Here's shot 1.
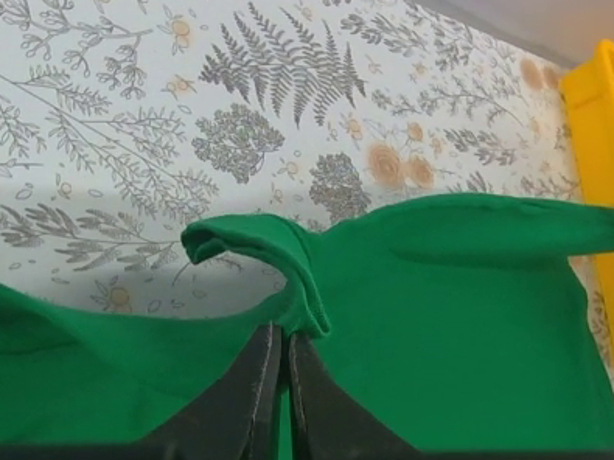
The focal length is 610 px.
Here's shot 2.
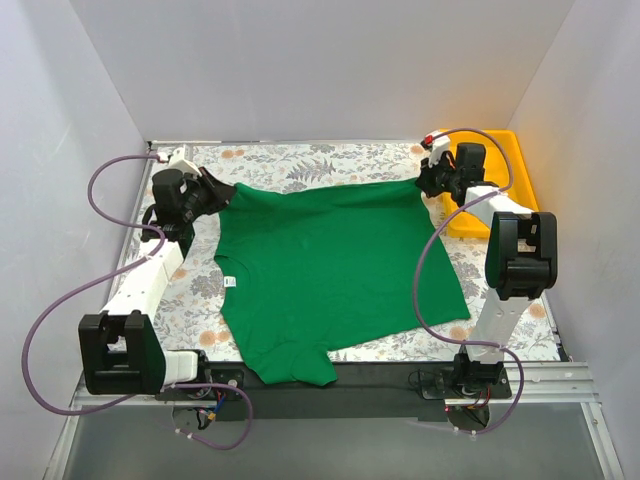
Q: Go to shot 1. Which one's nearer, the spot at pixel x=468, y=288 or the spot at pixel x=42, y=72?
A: The spot at pixel x=42, y=72.
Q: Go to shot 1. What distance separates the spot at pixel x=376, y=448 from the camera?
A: Approximately 0.077 m.
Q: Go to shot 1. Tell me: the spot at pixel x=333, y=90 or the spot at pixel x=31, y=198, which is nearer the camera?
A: The spot at pixel x=31, y=198.
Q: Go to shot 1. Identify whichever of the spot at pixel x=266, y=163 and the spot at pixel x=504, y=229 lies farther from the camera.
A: The spot at pixel x=504, y=229.
